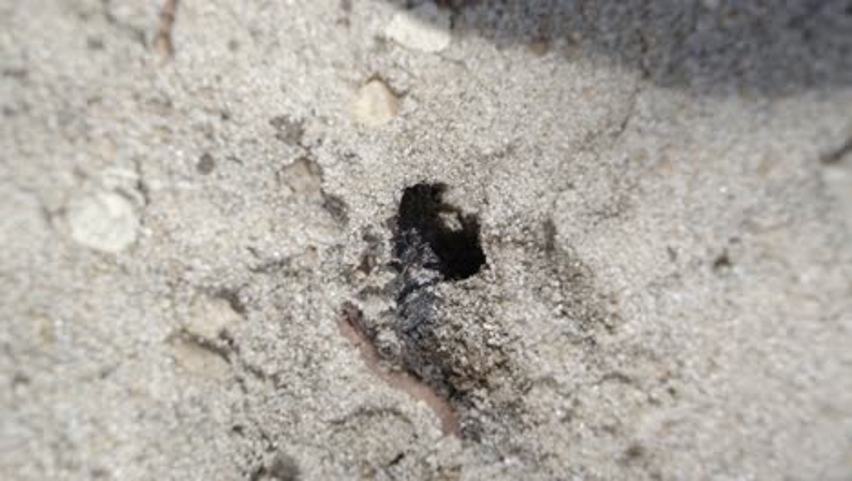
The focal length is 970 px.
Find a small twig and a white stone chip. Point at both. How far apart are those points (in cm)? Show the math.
Small twig: pixel (397, 376), depth ~ 10.5 cm
White stone chip: pixel (104, 221), depth ~ 10.0 cm
Difference in the image plane ~ 3.4 cm
Depth difference = 10.5 - 10.0 = 0.5 cm
Distance = sqrt(difference in the image plane**2 + depth difference**2) = sqrt(3.4**2 + 0.5**2) = 3.4 cm
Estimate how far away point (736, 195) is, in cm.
10.0
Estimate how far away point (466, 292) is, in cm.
10.8
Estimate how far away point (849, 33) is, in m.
0.097
